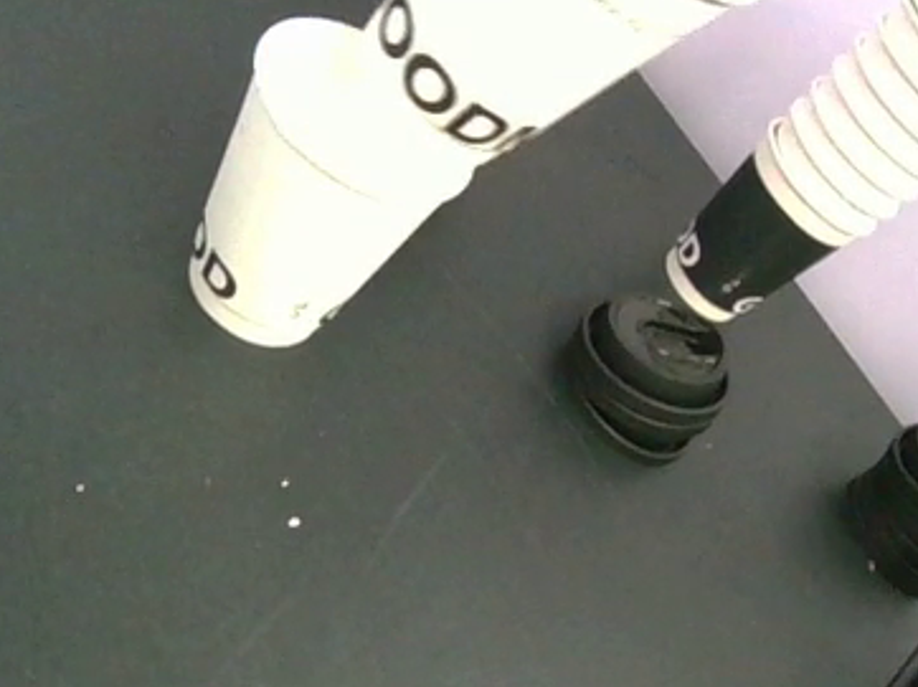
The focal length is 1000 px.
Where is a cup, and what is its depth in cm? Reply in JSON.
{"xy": [336, 176], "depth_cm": 33.7}
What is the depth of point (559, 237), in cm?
59.8
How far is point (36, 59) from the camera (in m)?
0.431
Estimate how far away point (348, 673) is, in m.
0.371
